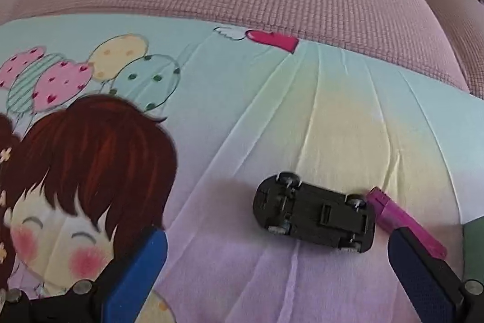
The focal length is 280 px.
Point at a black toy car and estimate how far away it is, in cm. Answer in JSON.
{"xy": [315, 213], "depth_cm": 15.4}
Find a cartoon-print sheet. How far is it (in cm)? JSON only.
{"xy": [231, 314], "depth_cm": 13.9}
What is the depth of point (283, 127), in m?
0.199
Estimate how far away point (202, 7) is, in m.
0.273
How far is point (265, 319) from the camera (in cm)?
14.1
